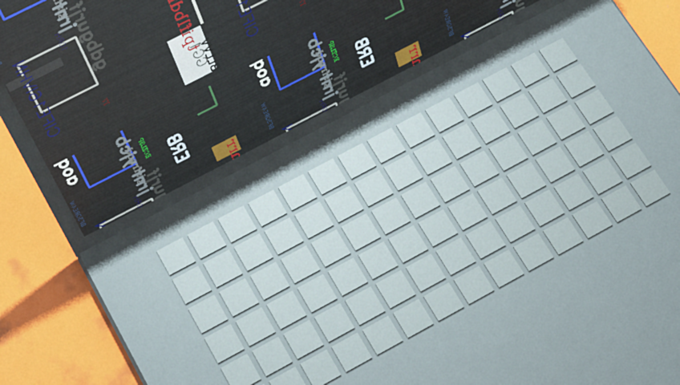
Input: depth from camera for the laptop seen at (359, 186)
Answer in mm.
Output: Roughly 841 millimetres.
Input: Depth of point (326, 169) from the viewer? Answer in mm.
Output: Roughly 846 millimetres.
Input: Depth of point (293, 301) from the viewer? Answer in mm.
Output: Roughly 817 millimetres.
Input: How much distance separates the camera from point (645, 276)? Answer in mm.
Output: Roughly 819 millimetres.
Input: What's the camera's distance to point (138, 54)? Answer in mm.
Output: Roughly 774 millimetres.
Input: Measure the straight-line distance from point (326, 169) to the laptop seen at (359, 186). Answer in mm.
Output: Roughly 21 millimetres.
